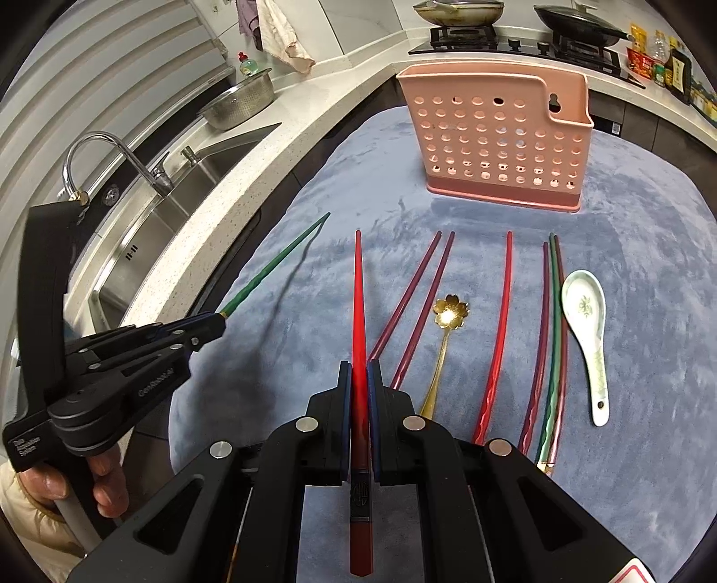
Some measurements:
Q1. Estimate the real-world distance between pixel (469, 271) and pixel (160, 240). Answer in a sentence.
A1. It's about 0.804 metres.

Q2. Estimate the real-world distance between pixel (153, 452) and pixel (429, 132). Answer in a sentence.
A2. It's about 0.556 metres.

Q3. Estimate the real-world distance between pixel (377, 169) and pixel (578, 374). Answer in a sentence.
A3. It's about 0.343 metres.

